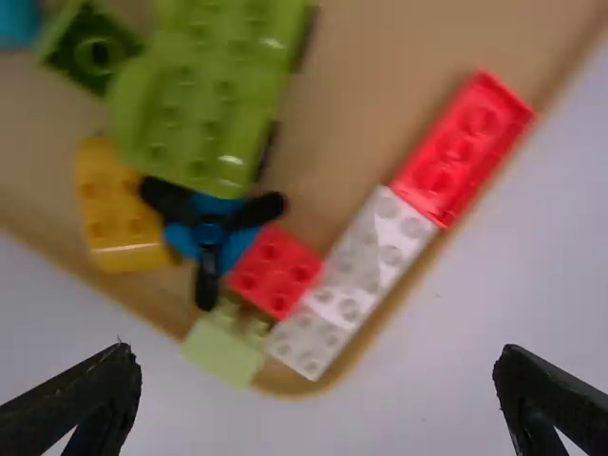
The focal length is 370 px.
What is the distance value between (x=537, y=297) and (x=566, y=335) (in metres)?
0.03

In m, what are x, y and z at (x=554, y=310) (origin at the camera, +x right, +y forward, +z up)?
(0.127, 0.192, -0.041)

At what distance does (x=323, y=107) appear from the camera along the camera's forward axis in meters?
0.17

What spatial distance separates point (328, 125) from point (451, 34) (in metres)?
0.07

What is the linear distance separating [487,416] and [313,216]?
0.481 feet

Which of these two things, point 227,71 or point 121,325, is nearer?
point 227,71

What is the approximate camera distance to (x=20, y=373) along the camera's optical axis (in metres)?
0.18

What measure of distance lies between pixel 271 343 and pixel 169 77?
0.12 m

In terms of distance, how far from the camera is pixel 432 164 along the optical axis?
0.16 meters

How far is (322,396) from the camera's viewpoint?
194mm

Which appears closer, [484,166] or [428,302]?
[484,166]

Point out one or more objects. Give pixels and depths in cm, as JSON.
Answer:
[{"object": "white studded strip", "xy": [347, 275], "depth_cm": 16.9}, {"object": "yellow studded block", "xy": [118, 214], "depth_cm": 15.1}, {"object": "black propeller", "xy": [209, 234], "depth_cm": 14.9}, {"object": "tan tray", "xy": [560, 58], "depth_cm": 17.0}]

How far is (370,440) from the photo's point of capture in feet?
0.66

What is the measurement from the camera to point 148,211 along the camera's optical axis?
0.499 ft

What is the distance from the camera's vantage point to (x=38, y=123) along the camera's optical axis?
165 millimetres

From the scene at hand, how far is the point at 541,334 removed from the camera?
194 mm

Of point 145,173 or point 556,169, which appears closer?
point 145,173

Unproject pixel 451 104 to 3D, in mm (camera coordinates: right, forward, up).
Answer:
(65, 171, 59)
